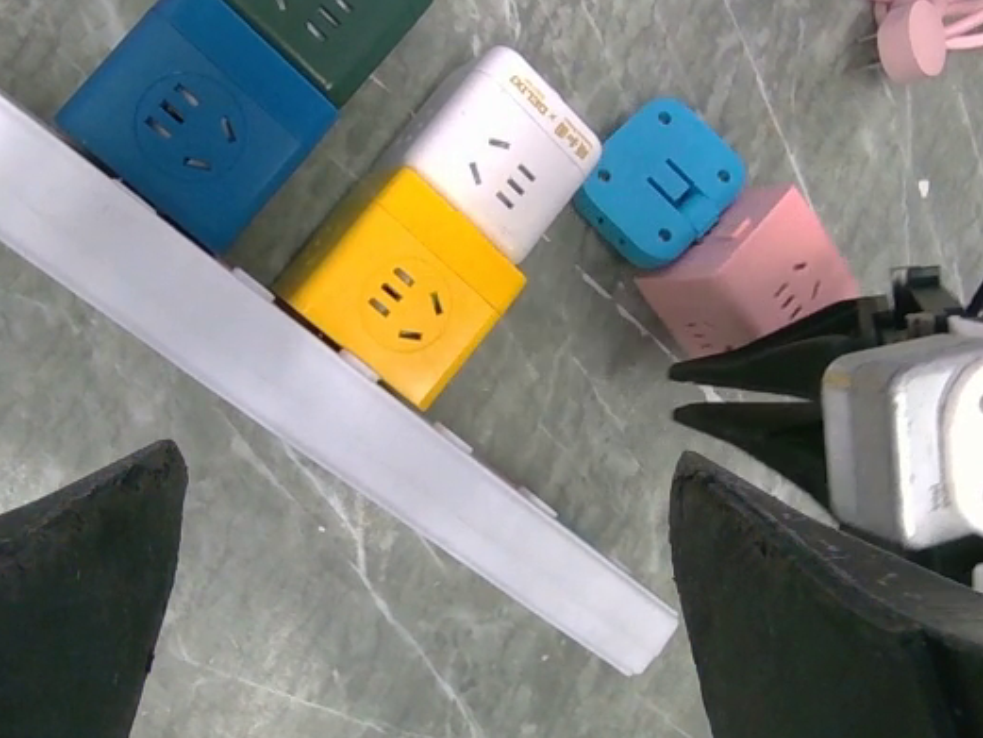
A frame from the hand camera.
- L/R offset from the jaws to the yellow cube at (x=399, y=282): 0.6 in left
- the pink cube plug at (x=765, y=272) side-to-side offset from the fingertips: 5.0 in right
- forward gap from the jaw tips along the gripper's axis to the pink cube plug at (x=765, y=272): 6.2 in
